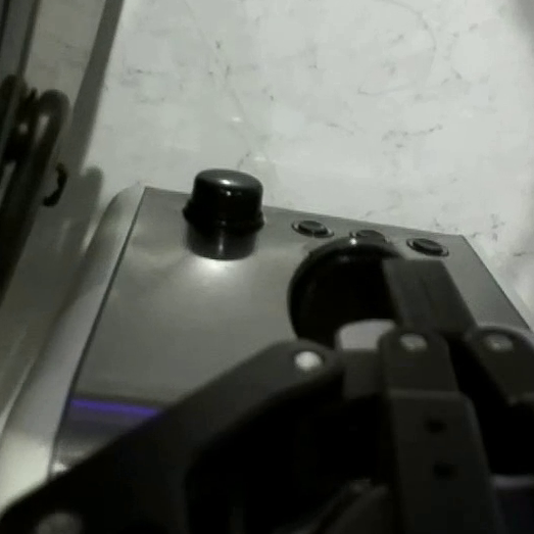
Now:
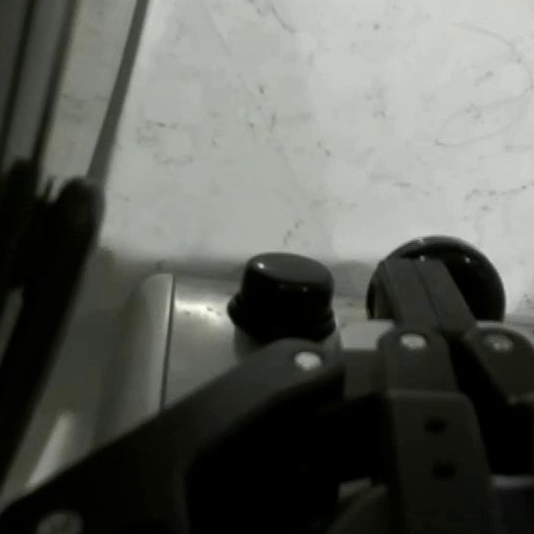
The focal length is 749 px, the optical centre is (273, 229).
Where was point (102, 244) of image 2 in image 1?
[89, 164]
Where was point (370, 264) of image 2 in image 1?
[306, 189]
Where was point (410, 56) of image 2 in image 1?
[337, 21]
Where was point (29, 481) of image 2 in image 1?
[35, 355]
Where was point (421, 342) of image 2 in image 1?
on the gripper
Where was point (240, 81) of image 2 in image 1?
[201, 38]
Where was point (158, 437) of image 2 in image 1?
on the gripper
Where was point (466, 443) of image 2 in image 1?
on the gripper
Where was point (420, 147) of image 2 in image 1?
[346, 95]
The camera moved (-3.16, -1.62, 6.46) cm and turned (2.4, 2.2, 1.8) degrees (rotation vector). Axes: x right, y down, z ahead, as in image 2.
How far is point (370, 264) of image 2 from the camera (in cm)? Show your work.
Match in image 1: (306, 189)
Lens distortion: small
Corrected for the turn = (306, 189) rotated by (-2.4, -2.2, -1.8) degrees = (276, 220)
Shift in x = 276 - 370 = -94 px
Pixels from centre = 276 - 273 = 3 px
Depth = (focal length · move right - pixels from centre · move ahead) / shift = (749 · (-3.16) - 3 · 6.46) / (-94) = (-2366.84 - 19.38) / (-94) = -2386.22 / (-94) = 25.4 cm
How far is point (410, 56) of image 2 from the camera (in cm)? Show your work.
Match in image 1: (337, 21)
Lens distortion: small
Corrected for the turn = (337, 21) rotated by (-2.4, -2.2, -1.8) degrees = (302, 53)
Shift in x = 302 - 410 = -108 px
Pixels from centre = 302 - 273 = 29 px
Depth = (focal length · move right - pixels from centre · move ahead) / shift = (749 · (-3.16) - 29 · 6.46) / (-108) = (-2366.84 - 187.34) / (-108) = -2554.18 / (-108) = 23.6 cm
